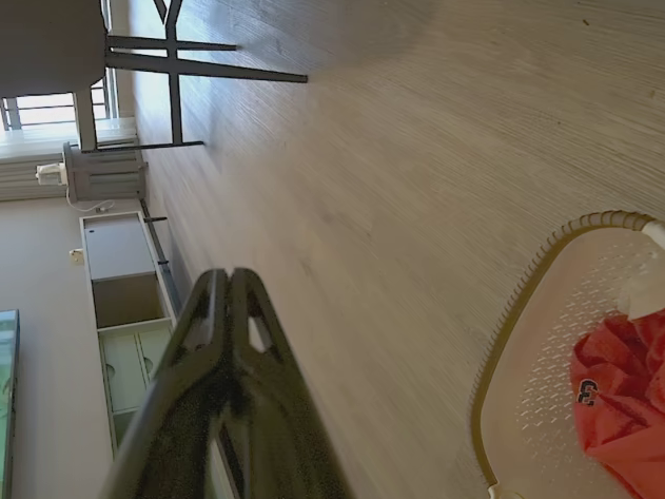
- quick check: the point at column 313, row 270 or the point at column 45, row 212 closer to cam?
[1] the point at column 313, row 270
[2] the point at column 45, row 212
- [1]
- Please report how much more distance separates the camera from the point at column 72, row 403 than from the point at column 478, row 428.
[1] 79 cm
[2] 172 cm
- [2]
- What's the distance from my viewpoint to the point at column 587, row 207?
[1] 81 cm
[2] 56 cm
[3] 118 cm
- [2]
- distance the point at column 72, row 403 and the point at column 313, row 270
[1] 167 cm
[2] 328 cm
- [1]
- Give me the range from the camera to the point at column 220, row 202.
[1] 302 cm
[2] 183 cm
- [2]
